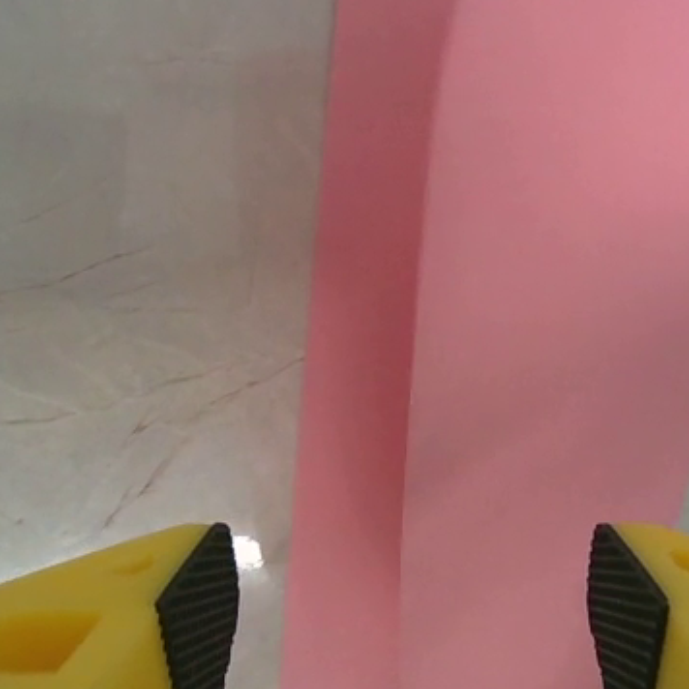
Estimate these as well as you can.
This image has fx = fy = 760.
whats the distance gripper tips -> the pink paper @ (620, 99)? 128 mm
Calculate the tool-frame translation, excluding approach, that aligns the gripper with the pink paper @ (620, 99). 51 mm to the right / 31 mm up
